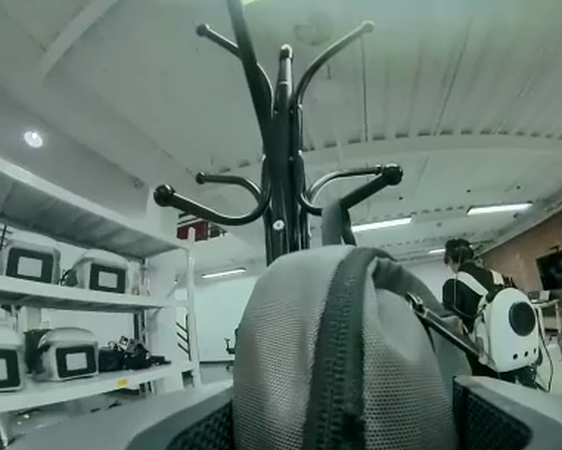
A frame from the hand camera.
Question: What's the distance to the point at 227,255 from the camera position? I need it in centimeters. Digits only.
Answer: 442

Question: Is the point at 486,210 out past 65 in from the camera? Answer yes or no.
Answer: yes

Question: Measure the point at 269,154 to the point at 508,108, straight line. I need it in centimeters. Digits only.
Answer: 257

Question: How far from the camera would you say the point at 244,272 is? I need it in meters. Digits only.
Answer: 4.38

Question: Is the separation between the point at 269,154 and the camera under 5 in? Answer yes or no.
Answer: no

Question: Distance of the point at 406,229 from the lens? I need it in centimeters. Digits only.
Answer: 396

